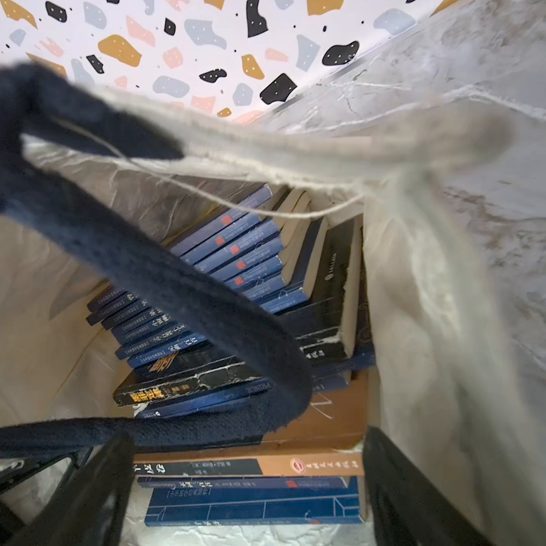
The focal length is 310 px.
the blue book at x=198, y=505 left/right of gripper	left
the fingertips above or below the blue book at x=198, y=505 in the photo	above
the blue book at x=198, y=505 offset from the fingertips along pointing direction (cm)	6.8
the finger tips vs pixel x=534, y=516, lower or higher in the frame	higher
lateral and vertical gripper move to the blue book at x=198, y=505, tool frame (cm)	3.9 left; 15.8 down
